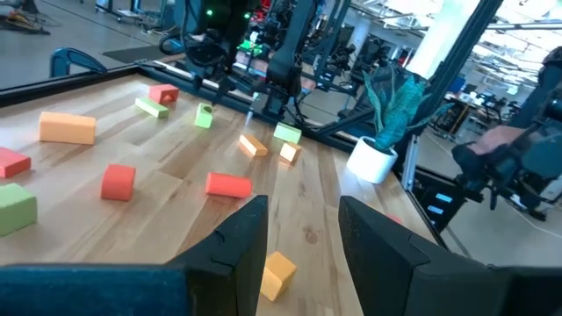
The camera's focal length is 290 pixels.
Which horizontal direction must the orange block seen at (118, 181) itself travel to be centred in the picture?
Answer:
Right
The yellow-green block seen at (18, 201) stays where it is. Does the orange block seen at (118, 181) need to be moved left or right to reach it?
Answer:
Left
